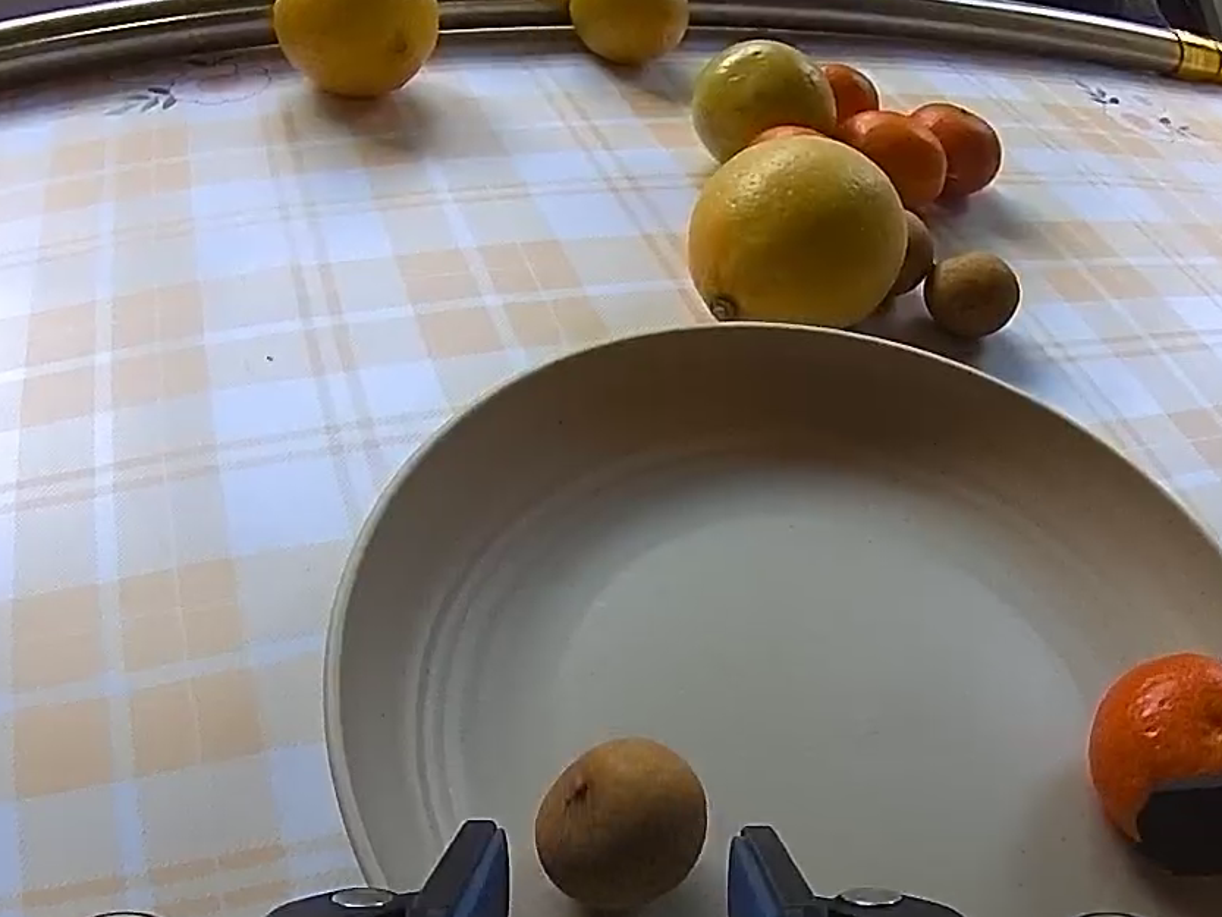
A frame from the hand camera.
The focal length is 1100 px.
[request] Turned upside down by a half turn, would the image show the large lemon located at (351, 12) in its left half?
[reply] No.
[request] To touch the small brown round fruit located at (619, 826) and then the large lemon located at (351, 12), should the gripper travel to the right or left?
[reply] Left.
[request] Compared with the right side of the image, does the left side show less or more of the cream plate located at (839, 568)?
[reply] Less.
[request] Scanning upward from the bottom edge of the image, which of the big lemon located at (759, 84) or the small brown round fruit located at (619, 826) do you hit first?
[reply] The small brown round fruit.
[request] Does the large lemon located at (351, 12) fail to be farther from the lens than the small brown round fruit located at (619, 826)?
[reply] No.
